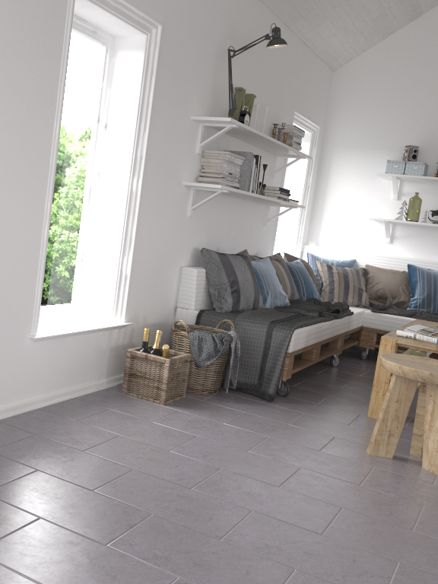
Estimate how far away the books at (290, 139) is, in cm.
551.5
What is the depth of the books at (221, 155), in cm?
452.5
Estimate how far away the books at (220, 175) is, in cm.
456.2
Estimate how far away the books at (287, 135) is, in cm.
548.7
